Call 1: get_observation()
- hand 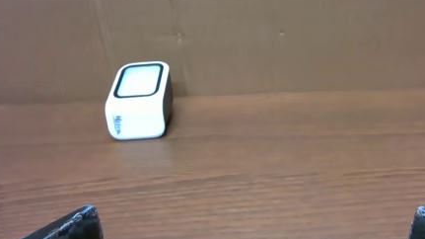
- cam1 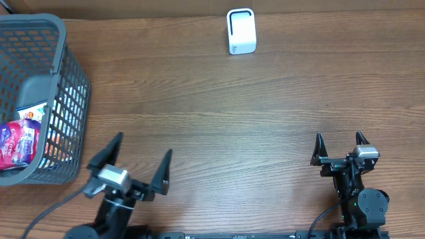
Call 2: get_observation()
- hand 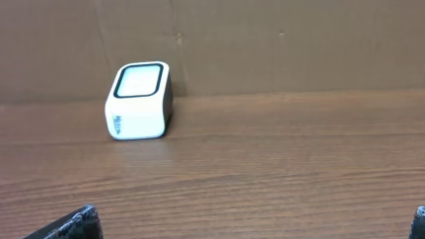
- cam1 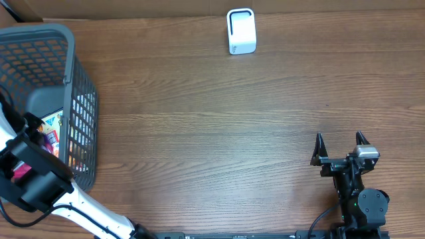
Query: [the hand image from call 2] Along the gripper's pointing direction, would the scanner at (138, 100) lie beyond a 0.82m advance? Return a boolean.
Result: False
